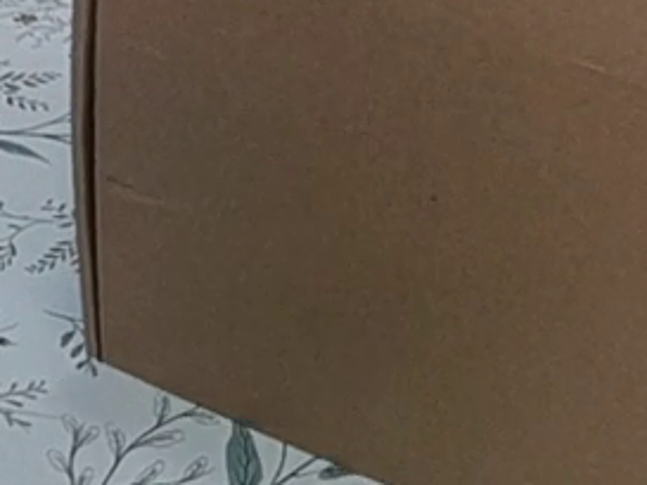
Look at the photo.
[INFO] the spot at (53, 57) camera depth: 46.2 centimetres
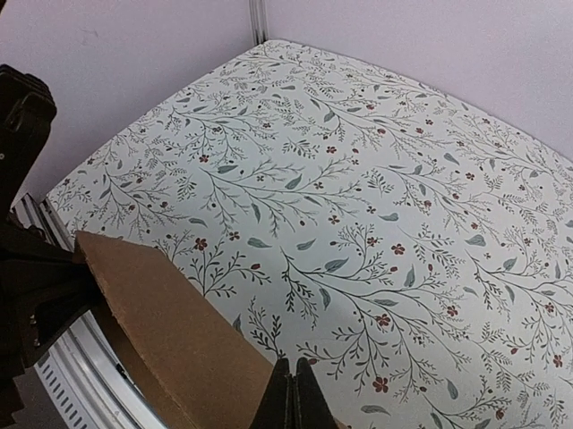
[INFO] the spot at (153, 108) camera depth: 59.7 centimetres
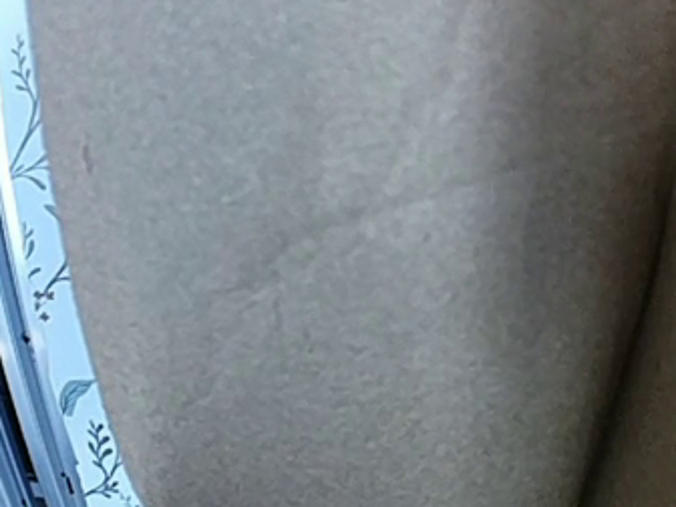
[INFO] the spot at (178, 45) camera depth: 6.0 centimetres
